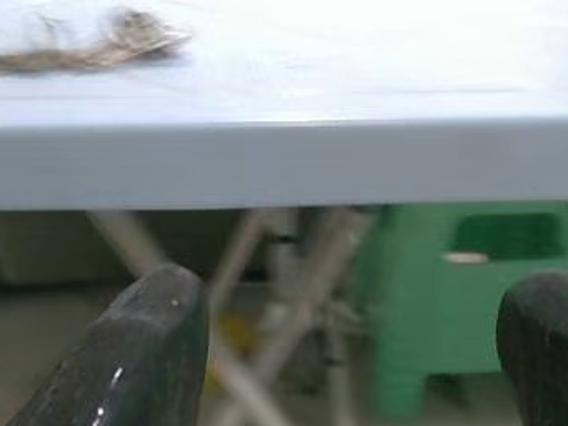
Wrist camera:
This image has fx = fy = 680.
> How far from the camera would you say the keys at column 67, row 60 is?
About 33.5 centimetres.
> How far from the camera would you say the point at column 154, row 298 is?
About 8.6 centimetres.
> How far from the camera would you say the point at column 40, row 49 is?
About 35.1 centimetres.
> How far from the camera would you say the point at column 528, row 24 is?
About 40.7 centimetres.
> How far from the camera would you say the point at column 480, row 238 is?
About 92.4 centimetres.
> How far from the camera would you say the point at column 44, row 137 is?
About 28.4 centimetres.
